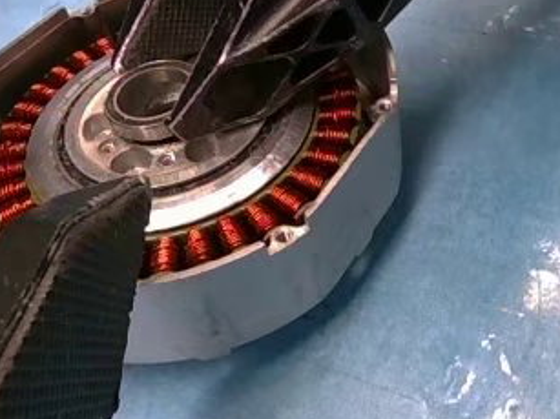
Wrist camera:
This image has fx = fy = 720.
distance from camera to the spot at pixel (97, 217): 9 cm.
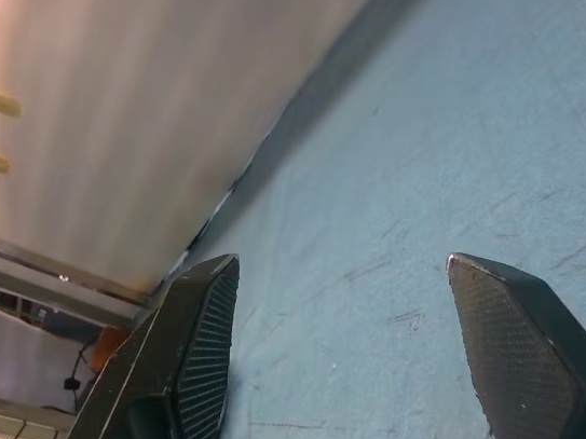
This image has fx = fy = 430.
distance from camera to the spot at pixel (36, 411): 87 cm.
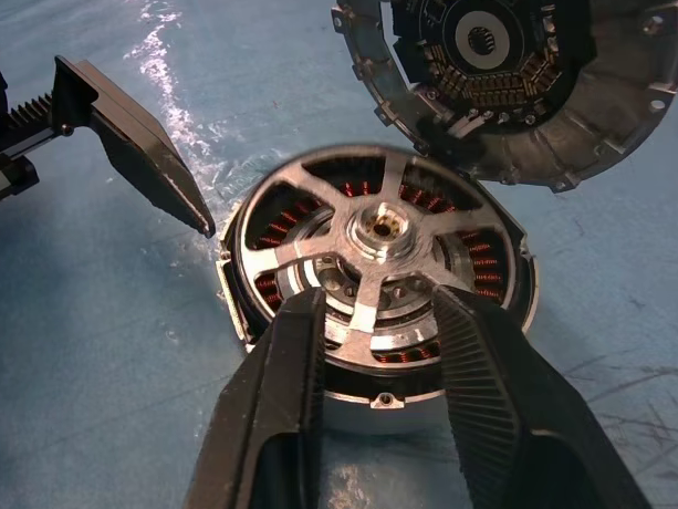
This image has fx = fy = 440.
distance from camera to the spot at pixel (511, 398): 6 cm.
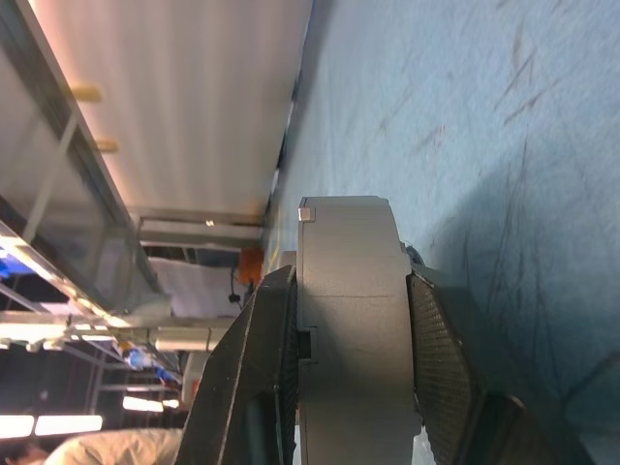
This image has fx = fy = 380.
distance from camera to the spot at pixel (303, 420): 8 cm.
